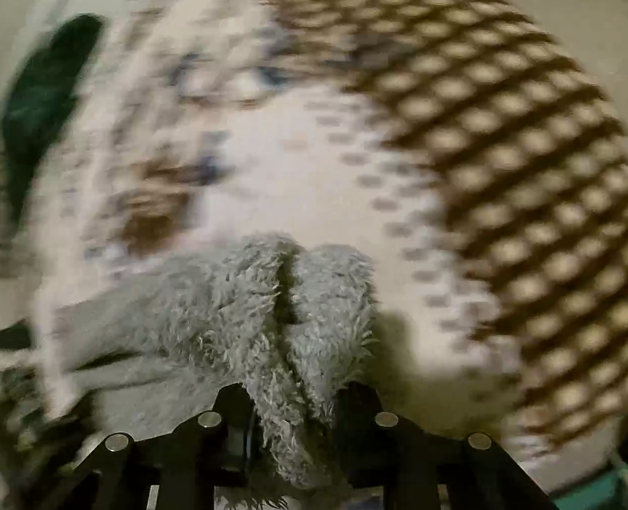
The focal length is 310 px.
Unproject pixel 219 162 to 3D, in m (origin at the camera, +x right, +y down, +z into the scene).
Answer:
(-0.103, -0.105, 0.321)

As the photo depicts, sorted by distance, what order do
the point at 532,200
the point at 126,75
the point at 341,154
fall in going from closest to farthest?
the point at 532,200 < the point at 341,154 < the point at 126,75

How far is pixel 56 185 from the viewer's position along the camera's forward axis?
712mm

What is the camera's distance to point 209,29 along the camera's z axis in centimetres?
40.0

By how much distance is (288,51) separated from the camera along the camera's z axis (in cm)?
30.1

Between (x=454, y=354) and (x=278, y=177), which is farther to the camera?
(x=278, y=177)

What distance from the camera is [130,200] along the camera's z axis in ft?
1.356

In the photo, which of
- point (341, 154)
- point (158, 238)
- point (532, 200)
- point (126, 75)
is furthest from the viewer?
point (126, 75)

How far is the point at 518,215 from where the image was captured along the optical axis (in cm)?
18.6

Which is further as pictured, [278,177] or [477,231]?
[278,177]

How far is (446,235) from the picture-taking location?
214 mm

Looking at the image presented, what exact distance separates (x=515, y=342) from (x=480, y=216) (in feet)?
0.311

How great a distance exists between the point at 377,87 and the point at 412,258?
0.513ft

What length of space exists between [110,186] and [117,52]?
629 millimetres

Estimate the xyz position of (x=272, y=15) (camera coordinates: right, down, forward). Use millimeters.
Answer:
(-50, -335, 329)

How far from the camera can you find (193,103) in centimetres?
36.6

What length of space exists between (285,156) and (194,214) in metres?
0.126

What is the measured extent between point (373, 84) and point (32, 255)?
1252 mm

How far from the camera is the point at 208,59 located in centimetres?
37.6

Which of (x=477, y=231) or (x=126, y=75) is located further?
(x=126, y=75)

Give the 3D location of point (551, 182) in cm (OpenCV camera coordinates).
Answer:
(17.3, -5.6, 17.0)

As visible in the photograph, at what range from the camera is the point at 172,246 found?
34.2 cm

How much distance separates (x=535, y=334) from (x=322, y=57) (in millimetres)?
318
